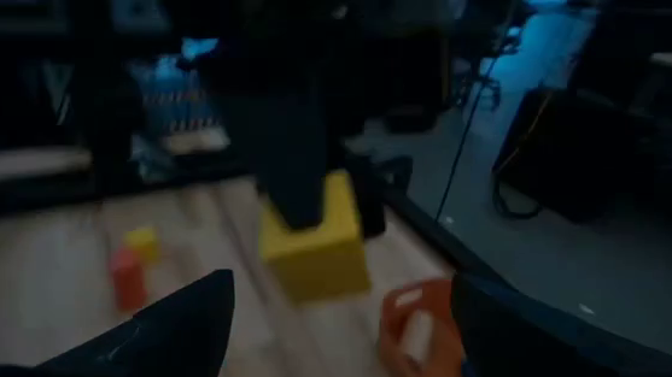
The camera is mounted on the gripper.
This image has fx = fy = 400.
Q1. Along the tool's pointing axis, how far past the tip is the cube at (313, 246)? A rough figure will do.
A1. about 0.01 meters

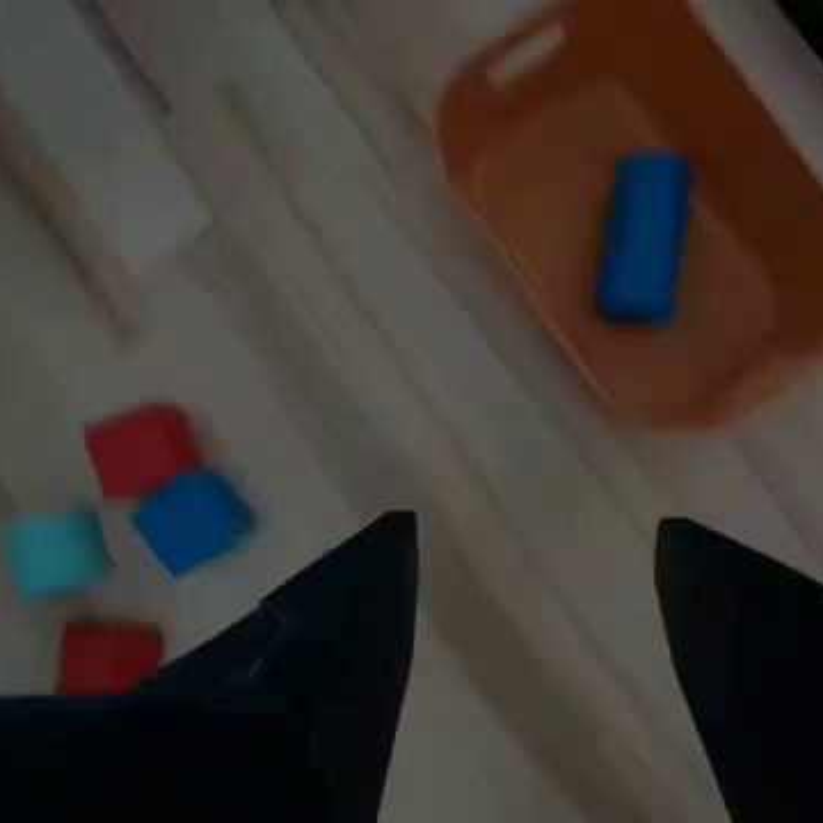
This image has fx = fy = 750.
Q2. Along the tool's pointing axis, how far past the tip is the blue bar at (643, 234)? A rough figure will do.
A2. about 0.20 meters

